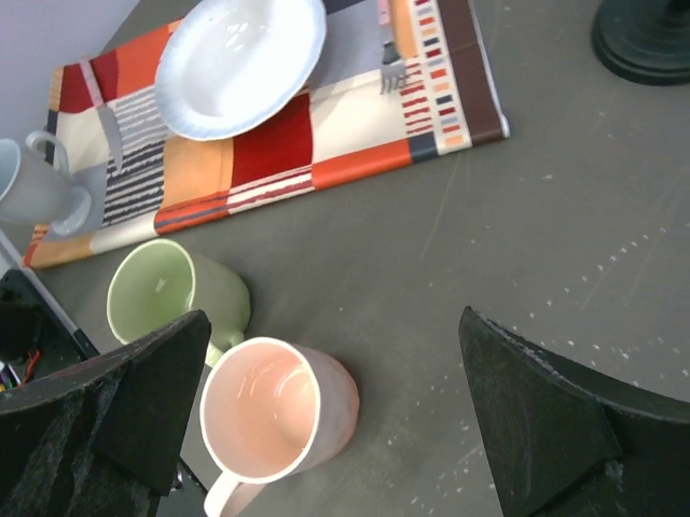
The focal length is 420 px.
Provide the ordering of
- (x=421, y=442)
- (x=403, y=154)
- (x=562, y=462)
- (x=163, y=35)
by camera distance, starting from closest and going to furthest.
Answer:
(x=562, y=462) → (x=421, y=442) → (x=403, y=154) → (x=163, y=35)

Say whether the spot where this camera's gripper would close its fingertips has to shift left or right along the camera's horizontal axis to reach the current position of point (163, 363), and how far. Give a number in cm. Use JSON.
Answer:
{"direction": "left", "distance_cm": 4.4}

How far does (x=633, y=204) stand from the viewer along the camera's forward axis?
0.998ft

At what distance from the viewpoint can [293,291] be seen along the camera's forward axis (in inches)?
15.01

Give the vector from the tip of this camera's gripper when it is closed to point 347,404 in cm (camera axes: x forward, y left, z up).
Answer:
(14.7, -0.6, -8.0)

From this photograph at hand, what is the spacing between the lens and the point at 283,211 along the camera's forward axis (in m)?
0.411

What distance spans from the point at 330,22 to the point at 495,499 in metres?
0.474

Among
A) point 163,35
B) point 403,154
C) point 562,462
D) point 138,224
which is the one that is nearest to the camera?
point 562,462

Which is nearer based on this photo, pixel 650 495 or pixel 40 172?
pixel 650 495

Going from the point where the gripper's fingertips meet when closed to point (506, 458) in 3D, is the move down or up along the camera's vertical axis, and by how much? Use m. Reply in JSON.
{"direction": "down", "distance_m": 0.031}

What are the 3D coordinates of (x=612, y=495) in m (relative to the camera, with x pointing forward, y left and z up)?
(0.068, -0.044, -0.038)

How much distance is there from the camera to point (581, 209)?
316mm

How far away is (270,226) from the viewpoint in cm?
41.1

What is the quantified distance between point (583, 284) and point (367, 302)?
16.3 cm

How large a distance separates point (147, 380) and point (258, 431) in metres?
0.233

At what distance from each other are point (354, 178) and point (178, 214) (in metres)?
0.192

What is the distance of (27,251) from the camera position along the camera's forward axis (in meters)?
0.507

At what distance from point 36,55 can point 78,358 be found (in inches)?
17.65

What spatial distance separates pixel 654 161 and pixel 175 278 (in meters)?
0.400

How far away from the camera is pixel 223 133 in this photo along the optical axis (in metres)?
0.418

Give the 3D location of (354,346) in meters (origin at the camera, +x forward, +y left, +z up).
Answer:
(0.347, -0.008, -0.069)

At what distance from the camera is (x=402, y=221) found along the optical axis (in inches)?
14.32

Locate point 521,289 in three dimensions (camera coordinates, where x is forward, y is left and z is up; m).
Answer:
(0.314, -0.132, -0.020)

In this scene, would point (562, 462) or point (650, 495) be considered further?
point (562, 462)

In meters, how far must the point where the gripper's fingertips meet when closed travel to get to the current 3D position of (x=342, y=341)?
0.208

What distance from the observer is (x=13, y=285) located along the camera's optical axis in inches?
19.97

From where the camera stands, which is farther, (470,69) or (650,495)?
(470,69)
